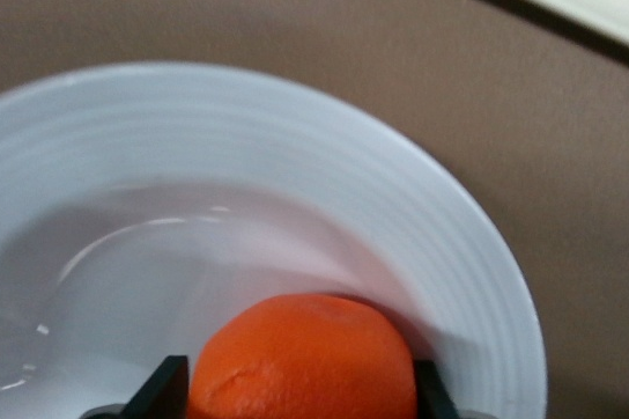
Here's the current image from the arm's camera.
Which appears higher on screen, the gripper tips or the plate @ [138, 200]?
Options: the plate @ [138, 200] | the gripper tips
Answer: the plate @ [138, 200]
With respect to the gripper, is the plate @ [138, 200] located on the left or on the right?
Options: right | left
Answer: left
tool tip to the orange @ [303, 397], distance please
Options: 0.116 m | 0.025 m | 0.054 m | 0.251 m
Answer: 0.054 m
